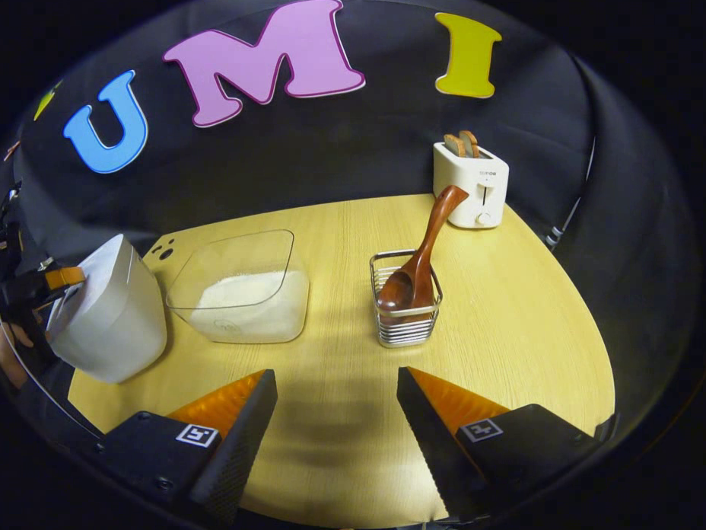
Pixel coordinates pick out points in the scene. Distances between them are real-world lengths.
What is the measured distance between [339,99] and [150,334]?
1.922ft

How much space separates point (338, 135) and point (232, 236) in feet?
1.258

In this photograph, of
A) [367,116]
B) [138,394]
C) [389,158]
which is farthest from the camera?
[389,158]

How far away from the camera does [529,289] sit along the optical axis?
1.114 feet

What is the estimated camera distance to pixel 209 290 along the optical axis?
15.41 inches

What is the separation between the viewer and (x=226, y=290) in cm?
39.4

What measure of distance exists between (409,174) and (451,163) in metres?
0.167

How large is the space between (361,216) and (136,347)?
55.1 cm

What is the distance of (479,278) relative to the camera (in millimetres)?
380

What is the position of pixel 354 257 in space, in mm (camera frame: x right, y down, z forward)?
(3, -15, 464)

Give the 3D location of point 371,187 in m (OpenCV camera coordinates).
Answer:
(0.050, -0.221, 0.595)

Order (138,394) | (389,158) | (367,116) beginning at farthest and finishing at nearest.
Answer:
(389,158)
(367,116)
(138,394)

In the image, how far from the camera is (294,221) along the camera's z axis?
1.941 feet

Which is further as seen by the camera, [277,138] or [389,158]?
[389,158]

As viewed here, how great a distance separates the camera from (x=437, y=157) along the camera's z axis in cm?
50.7

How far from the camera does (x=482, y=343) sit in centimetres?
28.7

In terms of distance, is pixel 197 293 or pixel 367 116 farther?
pixel 367 116

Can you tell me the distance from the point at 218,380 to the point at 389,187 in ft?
1.953

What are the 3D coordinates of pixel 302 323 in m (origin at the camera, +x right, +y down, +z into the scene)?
(-0.071, 0.094, 0.336)

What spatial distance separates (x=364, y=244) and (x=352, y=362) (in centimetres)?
27.2

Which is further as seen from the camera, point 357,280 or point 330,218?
point 330,218

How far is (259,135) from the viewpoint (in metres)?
0.423

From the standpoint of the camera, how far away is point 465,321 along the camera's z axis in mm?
320
